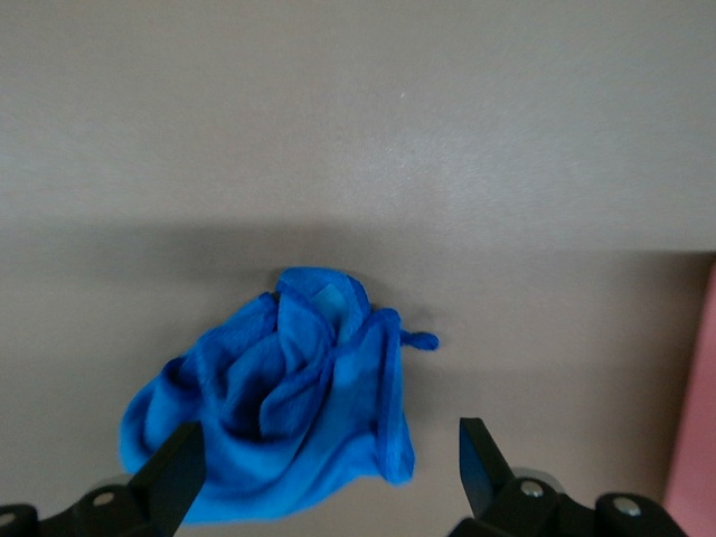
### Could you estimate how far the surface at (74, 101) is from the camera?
Roughly 19.6 cm.

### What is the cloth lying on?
A plain grey-beige surface

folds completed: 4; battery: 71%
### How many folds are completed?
4 folds

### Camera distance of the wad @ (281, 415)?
Roughly 17.5 cm.

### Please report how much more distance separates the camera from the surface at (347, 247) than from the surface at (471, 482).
Just about 7.3 cm.

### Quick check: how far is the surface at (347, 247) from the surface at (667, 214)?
About 15.2 cm apart.

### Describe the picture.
A crumpled blue cloth lies on a plain grey-beige surface between two black gripper fingers, with part of a pink object at the right edge.

